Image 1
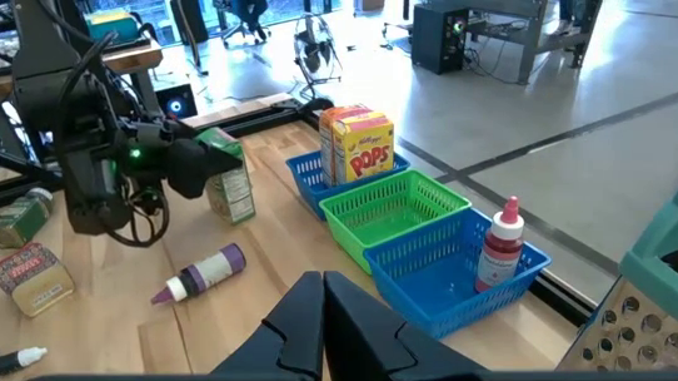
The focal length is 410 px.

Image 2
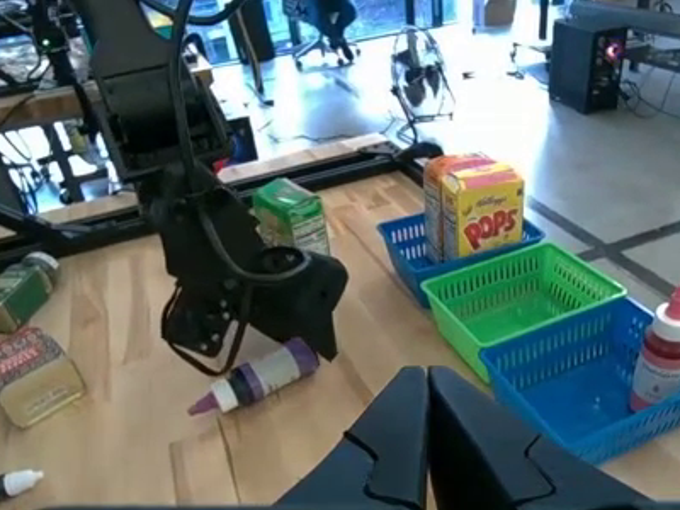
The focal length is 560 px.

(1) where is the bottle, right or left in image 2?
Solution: Right.
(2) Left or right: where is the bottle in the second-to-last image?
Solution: Right.
